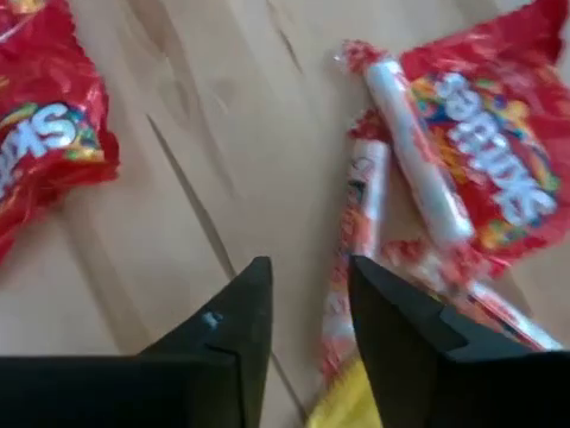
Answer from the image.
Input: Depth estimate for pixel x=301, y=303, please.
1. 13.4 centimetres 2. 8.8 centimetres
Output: 1
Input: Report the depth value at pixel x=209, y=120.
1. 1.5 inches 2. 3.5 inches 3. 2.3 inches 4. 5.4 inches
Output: 4
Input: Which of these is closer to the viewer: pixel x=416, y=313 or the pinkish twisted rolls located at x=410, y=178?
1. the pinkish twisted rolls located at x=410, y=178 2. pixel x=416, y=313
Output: 2
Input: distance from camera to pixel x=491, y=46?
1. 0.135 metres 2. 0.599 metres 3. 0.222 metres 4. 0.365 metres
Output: 1
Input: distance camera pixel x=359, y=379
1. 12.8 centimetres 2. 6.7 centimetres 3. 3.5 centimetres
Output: 1
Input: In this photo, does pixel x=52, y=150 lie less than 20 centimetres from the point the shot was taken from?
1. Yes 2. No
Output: 1
